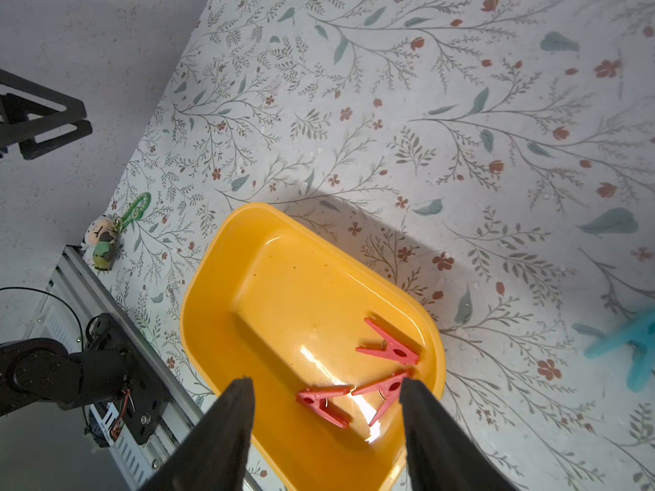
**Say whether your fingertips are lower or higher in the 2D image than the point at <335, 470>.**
higher

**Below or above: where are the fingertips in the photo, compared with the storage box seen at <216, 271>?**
below

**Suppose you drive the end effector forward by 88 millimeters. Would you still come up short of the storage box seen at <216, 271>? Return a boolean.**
true

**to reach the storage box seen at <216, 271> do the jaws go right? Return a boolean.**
false

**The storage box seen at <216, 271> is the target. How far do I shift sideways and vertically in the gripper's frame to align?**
left by 124 millimeters, down by 80 millimeters

